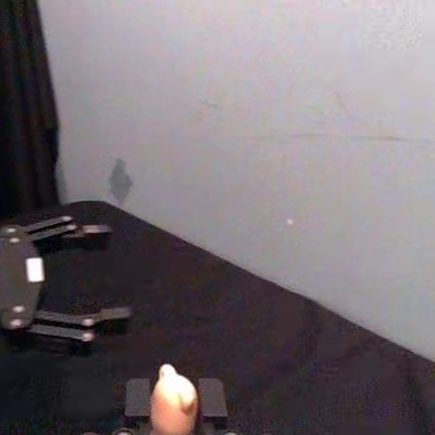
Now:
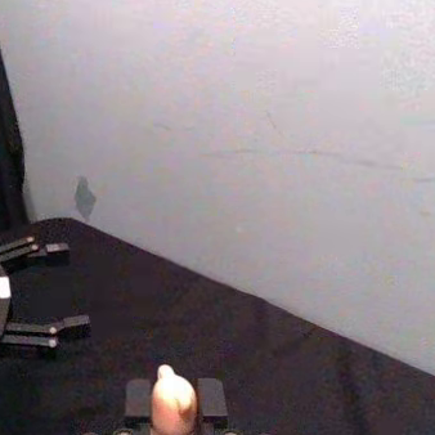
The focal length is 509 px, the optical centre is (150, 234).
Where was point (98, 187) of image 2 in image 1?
[136, 170]
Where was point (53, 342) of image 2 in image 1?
[88, 336]
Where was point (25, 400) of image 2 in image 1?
[52, 396]
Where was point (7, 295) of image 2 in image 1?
[38, 279]
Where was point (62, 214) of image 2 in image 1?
[95, 197]
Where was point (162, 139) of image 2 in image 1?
[211, 121]
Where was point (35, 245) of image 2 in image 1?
[71, 225]
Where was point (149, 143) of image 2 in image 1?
[196, 125]
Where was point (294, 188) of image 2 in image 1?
[361, 179]
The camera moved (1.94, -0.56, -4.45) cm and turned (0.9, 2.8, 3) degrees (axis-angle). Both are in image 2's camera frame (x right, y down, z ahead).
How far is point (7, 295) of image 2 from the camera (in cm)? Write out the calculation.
In image 1: (38, 279)
Lens distortion: small
With the camera's turn undone = (38, 279) rotated by (-0.9, -2.8, -3) degrees = (14, 294)
Parallax in x = 14 - 7 = 7 px, too small to triangulate
Depth by eye: about 36.0 cm
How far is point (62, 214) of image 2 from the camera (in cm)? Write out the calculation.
In image 1: (95, 197)
Lens distortion: small
With the camera's turn undone = (95, 197) rotated by (-0.9, -2.8, -3) degrees = (68, 208)
Parallax in x = 68 - 62 = 6 px, too small to triangulate
Depth by eye: about 90.8 cm
